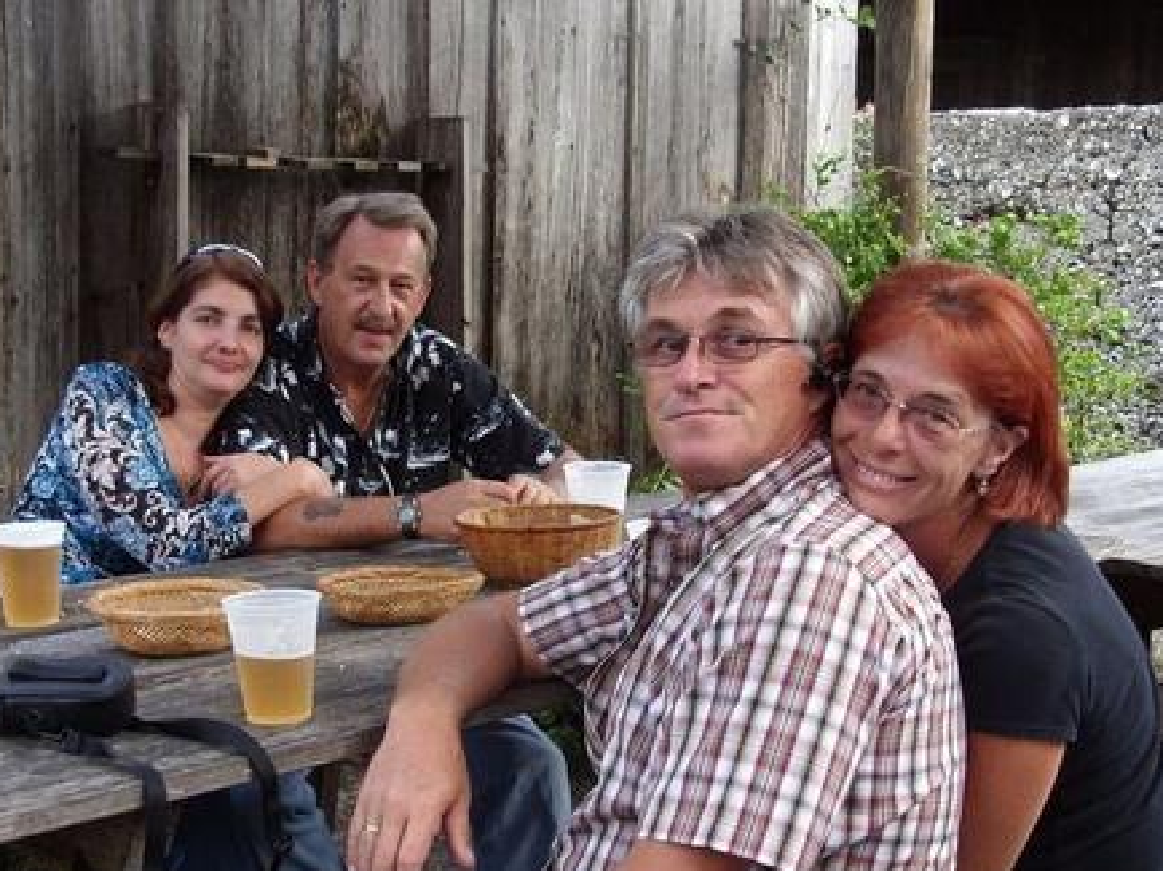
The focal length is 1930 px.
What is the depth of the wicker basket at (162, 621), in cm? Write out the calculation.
Edges: (88, 598), (258, 588)
Real size ≈ 23.8 cm
Size in pixels = √((258 - 88)² + (598 - 588)²) = 170 px
Distance from the camera = focal length · real size / size in pixels = 1930 · 23.8 / 170 = 270.2 cm
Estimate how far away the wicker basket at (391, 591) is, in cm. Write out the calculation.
Edges: (317, 587), (483, 587)
Real size ≈ 25.2 cm
Size in pixels = 483 - 317 = 166 px
Distance from the camera = focal length · real size / size in pixels = 1930 · 25.2 / 166 = 293.0 cm
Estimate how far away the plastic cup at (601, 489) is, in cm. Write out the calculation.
Edges: (564, 485), (628, 485)
Real size ≈ 11.2 cm
Size in pixels = 628 - 564 = 64 px
Distance from the camera = focal length · real size / size in pixels = 1930 · 11.2 / 64 = 337.8 cm
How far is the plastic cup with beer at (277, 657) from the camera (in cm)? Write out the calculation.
Edges: (271, 588), (271, 727)
Real size ≈ 16.9 cm
Size in pixels = 727 - 588 = 139 px
Distance from the camera = focal length · real size / size in pixels = 1930 · 16.9 / 139 = 234.7 cm
